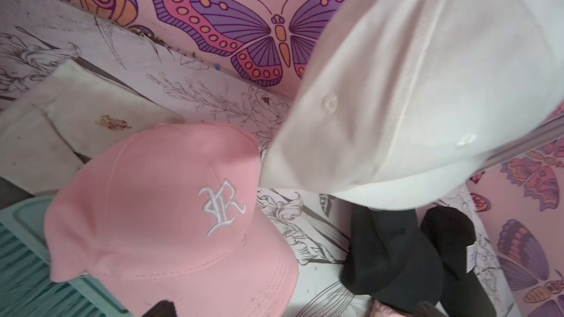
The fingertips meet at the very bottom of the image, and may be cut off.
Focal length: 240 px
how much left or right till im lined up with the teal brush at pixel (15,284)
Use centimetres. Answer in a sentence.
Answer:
To line the gripper up with the teal brush at pixel (15,284), it needs to move 20 centimetres to the left.
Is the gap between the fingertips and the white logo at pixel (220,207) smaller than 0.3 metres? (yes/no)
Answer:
Yes.
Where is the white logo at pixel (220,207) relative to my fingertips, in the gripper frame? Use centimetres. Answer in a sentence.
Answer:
Measured from the fingertips in the tool frame, the white logo at pixel (220,207) lies 7 centimetres to the left, 3 centimetres down and 12 centimetres forward.
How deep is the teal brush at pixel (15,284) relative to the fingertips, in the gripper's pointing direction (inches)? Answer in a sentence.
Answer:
The teal brush at pixel (15,284) lies ahead of the gripper tips, along the gripper axis, by 2 inches.
